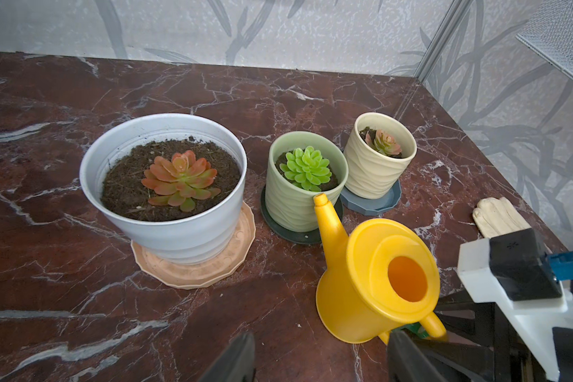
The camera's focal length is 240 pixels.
(1) Of the watering can and the green succulent, which lies nearer to the camera?
Solution: The watering can.
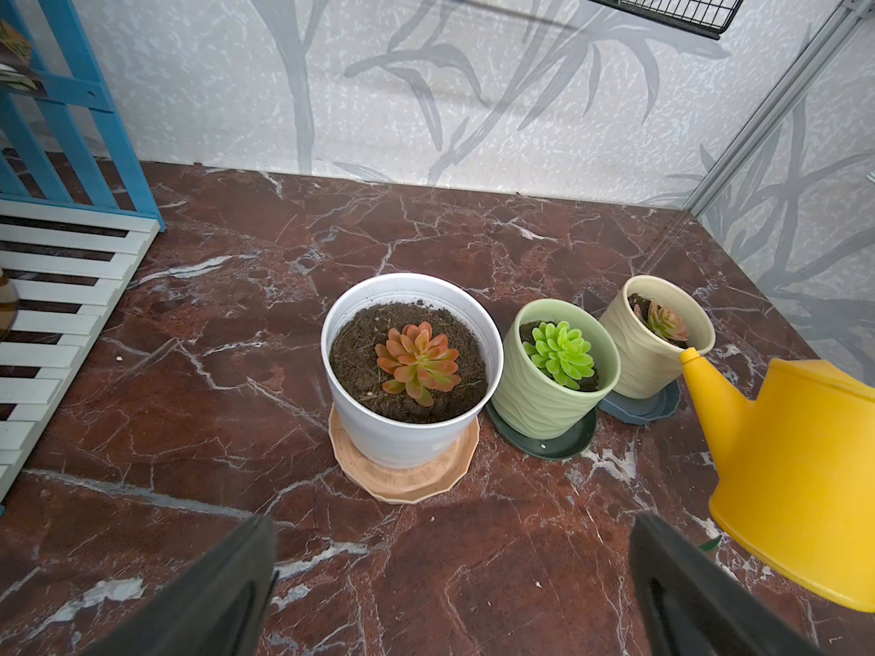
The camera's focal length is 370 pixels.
(2) Of the succulent pot at (537,406) and the white pot at (398,445), which lies nearer to the camera?
Solution: The white pot.
